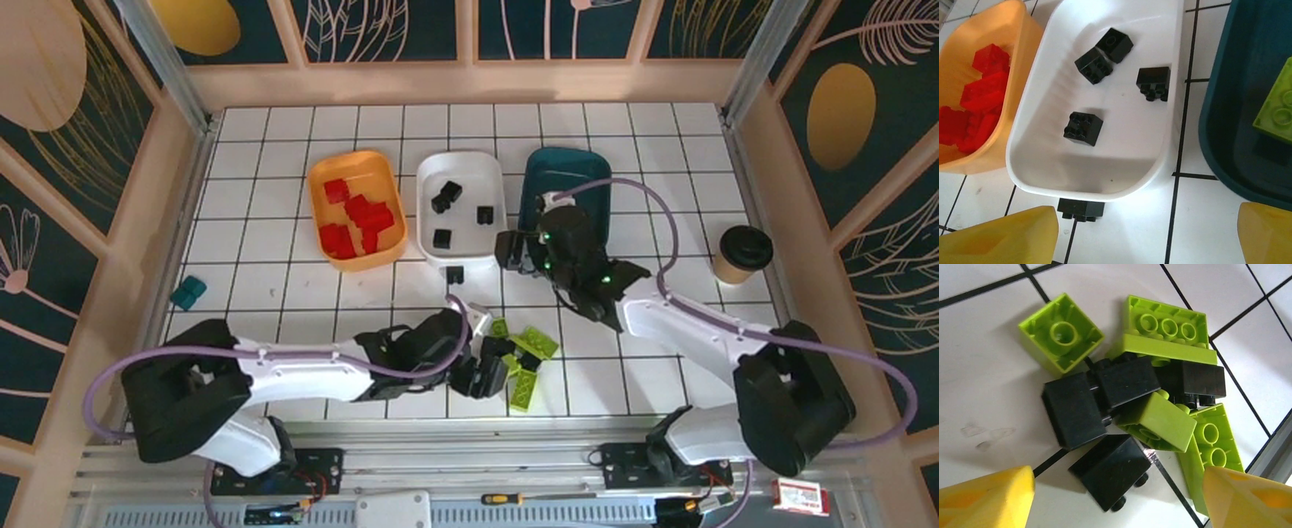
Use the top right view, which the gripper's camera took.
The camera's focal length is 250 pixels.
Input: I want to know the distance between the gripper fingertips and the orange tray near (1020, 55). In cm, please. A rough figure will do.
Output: 28
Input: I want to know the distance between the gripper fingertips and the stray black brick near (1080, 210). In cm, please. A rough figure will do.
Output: 14
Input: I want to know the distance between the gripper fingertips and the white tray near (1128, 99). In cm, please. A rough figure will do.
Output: 20
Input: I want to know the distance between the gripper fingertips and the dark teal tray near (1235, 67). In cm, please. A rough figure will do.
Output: 17
